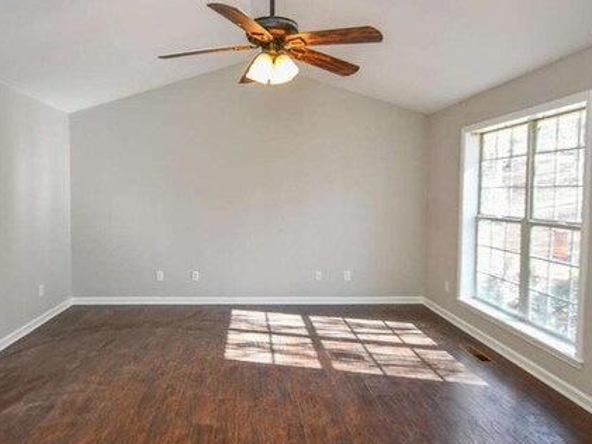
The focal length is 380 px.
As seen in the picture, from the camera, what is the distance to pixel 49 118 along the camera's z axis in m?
4.09

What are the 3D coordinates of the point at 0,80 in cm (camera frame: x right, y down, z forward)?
(-265, -127, 318)

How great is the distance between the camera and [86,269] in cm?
468

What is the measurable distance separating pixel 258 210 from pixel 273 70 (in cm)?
279

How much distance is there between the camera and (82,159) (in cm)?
455

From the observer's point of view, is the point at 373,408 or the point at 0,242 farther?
the point at 0,242

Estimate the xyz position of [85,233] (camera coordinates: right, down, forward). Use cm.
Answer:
(-265, 14, 463)

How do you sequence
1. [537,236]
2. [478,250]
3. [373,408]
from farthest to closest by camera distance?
[478,250]
[537,236]
[373,408]

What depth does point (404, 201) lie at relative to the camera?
4.97 metres

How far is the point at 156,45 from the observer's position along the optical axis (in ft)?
10.9

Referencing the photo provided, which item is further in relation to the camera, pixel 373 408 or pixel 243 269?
pixel 243 269

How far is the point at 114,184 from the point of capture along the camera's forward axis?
4.61m

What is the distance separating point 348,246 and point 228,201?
5.36ft

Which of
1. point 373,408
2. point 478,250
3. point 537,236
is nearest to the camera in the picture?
point 373,408

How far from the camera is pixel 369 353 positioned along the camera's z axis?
11.6ft

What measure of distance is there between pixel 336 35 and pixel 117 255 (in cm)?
395

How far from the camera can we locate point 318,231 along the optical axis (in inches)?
193

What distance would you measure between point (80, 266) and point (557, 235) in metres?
5.00

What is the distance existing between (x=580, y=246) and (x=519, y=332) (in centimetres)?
91

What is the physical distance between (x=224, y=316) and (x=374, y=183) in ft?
8.13

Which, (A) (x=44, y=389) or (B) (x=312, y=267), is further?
(B) (x=312, y=267)

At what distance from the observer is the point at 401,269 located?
5043 millimetres

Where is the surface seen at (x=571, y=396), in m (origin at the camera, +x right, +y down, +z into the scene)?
(1.89, 1.19, 2.82)
